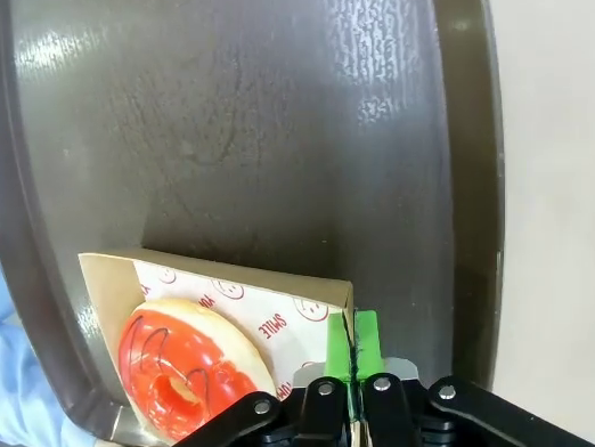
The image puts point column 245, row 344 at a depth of 0.16 m.
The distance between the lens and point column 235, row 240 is 0.20 m.
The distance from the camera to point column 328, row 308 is 0.14 m.
